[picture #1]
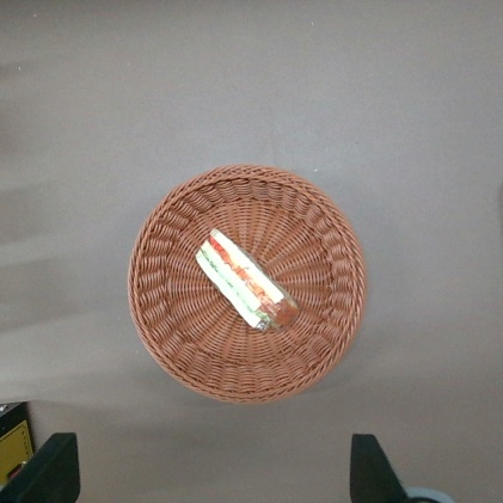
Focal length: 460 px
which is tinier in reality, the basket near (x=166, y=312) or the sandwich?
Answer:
the sandwich
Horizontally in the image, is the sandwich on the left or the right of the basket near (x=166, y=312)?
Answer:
right
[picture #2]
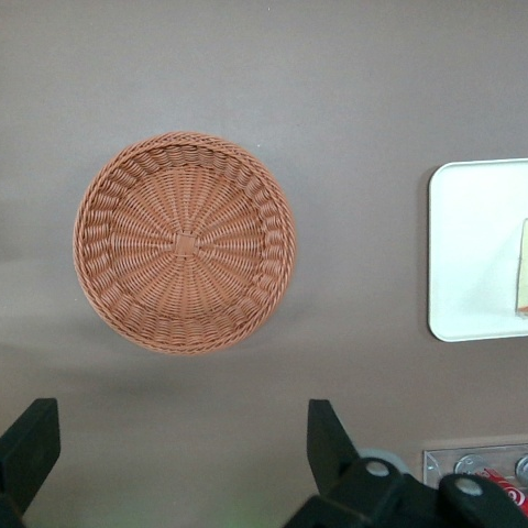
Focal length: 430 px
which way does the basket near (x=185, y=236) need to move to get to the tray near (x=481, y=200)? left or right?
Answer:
right
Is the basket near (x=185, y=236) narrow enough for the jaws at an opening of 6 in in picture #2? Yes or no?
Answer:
no
